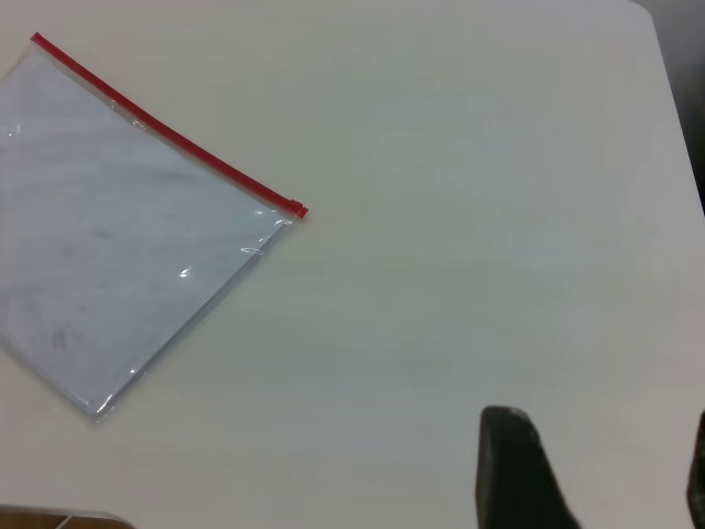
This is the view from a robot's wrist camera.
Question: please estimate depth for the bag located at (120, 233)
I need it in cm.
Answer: approx. 56.2 cm

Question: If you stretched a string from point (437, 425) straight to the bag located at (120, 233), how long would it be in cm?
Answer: approx. 30.2 cm

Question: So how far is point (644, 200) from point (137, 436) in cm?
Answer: approx. 45.6 cm

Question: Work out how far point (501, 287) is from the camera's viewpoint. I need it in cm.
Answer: approx. 53.9 cm

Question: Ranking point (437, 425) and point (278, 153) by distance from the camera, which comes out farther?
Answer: point (278, 153)

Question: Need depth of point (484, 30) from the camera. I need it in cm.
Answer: approx. 69.8 cm

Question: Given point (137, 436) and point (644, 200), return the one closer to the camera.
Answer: point (137, 436)

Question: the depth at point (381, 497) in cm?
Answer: approx. 45.6 cm

